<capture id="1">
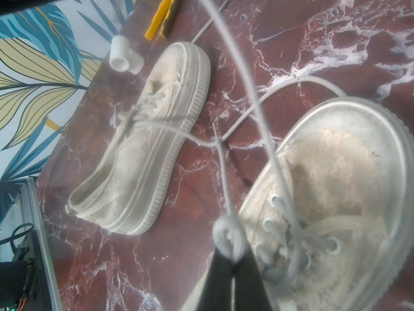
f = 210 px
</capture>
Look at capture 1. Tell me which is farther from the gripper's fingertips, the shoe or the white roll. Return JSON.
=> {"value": "white roll"}
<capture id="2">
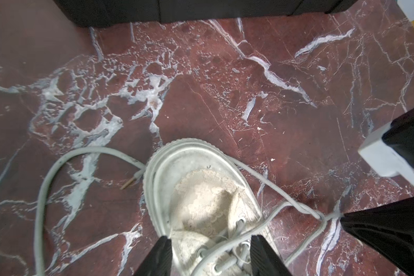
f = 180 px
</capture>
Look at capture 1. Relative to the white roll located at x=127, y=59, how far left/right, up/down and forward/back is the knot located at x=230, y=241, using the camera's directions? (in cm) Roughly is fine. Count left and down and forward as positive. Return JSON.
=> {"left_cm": -20, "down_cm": 17, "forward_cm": -31}
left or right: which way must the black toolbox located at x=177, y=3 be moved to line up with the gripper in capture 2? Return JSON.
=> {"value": "right"}
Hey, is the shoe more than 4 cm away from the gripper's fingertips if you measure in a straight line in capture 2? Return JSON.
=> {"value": true}
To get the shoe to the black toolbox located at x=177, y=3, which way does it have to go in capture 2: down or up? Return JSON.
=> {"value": "up"}
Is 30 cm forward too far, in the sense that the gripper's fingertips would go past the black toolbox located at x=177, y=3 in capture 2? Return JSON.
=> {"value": true}
